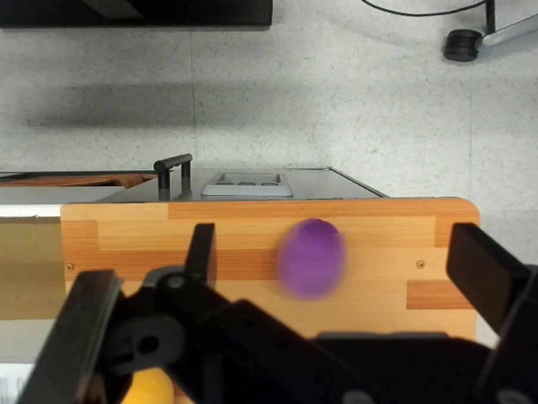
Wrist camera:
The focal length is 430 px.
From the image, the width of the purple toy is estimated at 6.2 centimetres.
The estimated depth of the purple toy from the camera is 39.6 centimetres.
